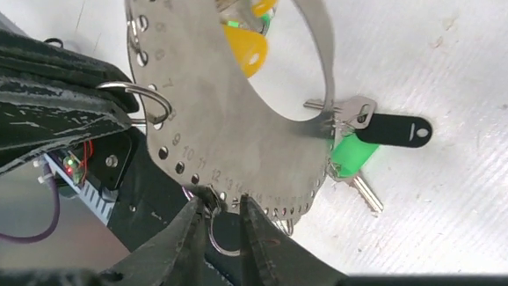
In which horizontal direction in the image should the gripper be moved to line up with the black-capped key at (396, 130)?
right
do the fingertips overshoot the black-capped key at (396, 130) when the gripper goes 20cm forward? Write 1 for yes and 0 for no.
1
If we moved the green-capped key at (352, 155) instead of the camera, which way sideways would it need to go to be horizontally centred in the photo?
left
